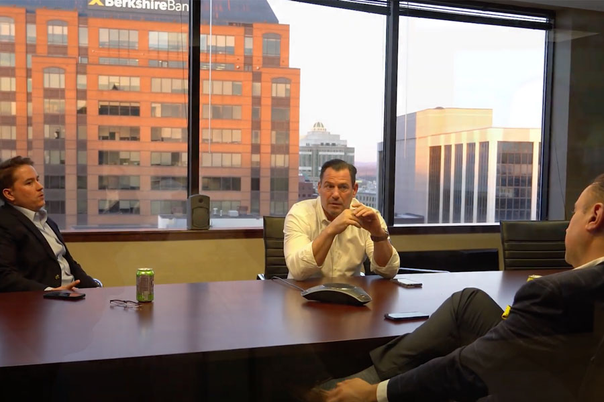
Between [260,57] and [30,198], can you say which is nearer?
[30,198]

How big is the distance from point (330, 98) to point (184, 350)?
3.66 m

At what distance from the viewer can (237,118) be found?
471 centimetres

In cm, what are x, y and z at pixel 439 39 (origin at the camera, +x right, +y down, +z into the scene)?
(127, -150, 509)

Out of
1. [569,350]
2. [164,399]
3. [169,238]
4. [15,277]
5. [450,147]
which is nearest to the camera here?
[569,350]

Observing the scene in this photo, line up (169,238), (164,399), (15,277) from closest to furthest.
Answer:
(164,399) → (15,277) → (169,238)

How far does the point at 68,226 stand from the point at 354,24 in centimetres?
293

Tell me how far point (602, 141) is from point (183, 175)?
11.1 ft

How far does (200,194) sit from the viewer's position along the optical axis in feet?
14.9

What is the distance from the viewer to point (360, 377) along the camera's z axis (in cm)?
166

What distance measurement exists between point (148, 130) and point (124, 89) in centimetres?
37

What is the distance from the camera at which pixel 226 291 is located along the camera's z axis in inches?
88.1

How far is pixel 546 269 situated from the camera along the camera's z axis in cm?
310

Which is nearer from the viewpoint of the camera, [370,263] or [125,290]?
[125,290]

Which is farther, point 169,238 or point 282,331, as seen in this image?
point 169,238

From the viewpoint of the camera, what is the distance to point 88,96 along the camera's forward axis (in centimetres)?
430

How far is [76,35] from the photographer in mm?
4250

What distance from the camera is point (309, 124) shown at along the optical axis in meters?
4.85

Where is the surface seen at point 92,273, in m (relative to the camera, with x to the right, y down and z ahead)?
(-1.58, 0.55, 4.17)

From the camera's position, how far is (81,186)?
14.3 ft

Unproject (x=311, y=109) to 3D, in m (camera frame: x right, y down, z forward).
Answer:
(0.09, -0.81, 4.85)

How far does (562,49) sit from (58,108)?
4117 millimetres

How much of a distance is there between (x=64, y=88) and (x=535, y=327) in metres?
3.97
